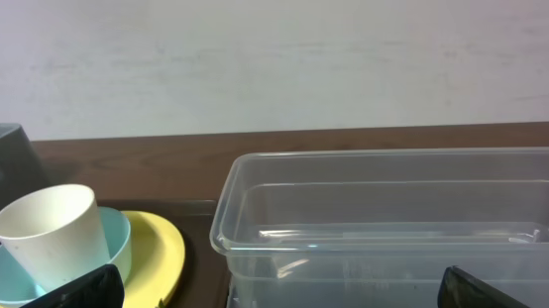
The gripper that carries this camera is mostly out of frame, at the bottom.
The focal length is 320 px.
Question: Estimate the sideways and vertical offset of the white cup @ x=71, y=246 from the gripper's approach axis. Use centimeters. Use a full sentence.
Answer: The in-plane displacement from the gripper axis to the white cup @ x=71, y=246 amounts to 16.4 centimeters to the left and 8.4 centimeters down.

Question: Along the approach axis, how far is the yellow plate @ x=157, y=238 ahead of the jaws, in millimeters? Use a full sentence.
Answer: In the pointing direction, the distance still to close between the jaws and the yellow plate @ x=157, y=238 is 217 millimeters.

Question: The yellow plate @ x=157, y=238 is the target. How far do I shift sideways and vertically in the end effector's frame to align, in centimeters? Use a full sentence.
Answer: To line the gripper up with the yellow plate @ x=157, y=238 in its own frame, it should move 13.1 centimeters to the left and 13.4 centimeters down.

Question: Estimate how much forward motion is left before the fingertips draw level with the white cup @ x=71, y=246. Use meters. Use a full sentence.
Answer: Measured along the approach axis, the fingertips are short of the white cup @ x=71, y=246 by 0.135 meters.

